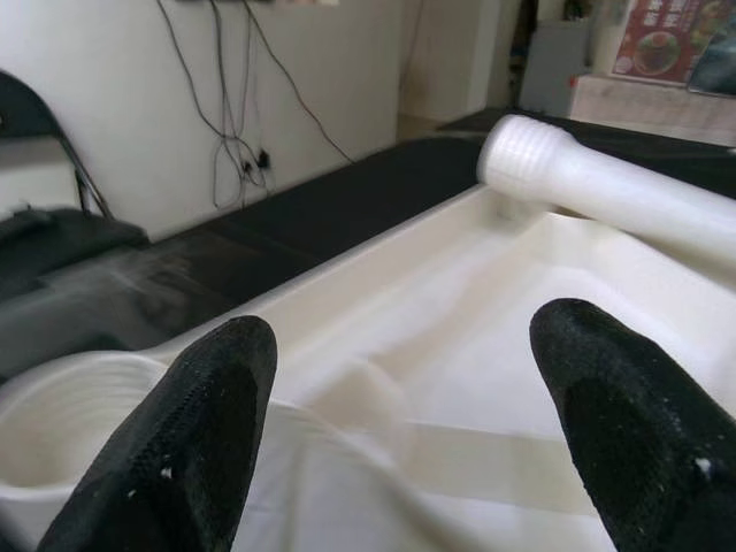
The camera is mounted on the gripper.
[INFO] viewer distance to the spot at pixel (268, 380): 97 millimetres
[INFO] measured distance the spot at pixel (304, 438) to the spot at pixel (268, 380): 32 millimetres
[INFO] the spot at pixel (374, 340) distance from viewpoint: 221 millimetres
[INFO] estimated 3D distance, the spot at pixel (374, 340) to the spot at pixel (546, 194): 140 millimetres
